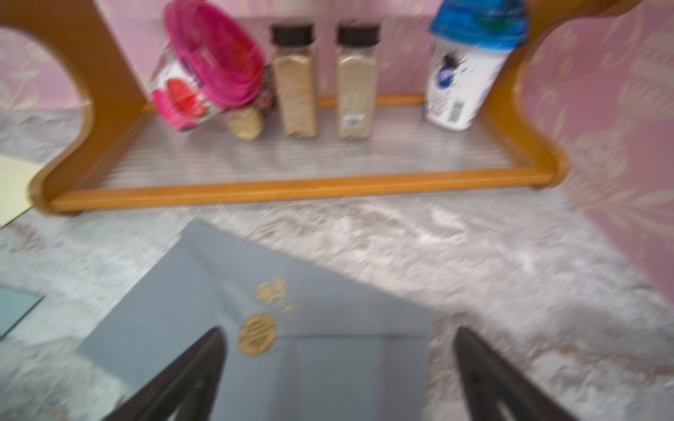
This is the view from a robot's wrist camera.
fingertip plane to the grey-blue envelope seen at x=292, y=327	49mm
